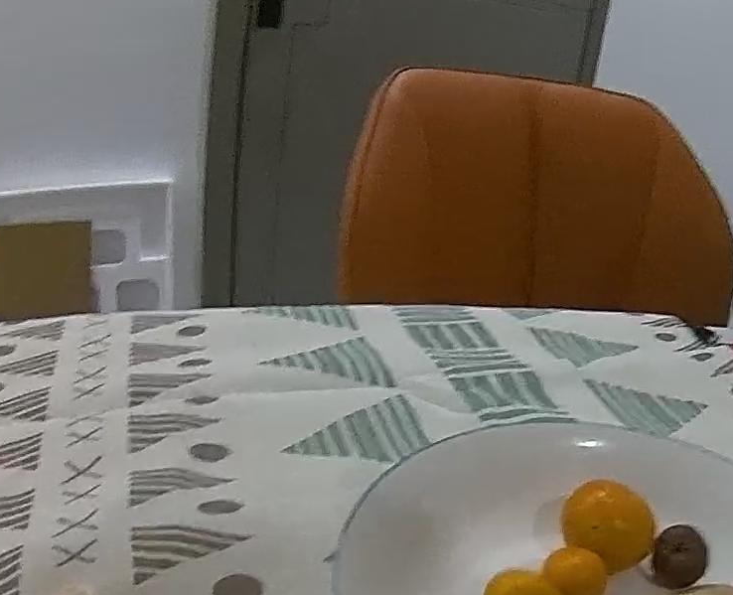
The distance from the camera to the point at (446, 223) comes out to 73.9 centimetres.
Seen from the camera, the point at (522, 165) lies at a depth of 79.3 centimetres.
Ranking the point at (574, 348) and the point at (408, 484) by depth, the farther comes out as the point at (574, 348).
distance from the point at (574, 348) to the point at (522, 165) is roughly 36.1 centimetres
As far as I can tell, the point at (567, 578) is 24.3 centimetres from the camera.
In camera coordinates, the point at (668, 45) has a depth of 141.5 centimetres.
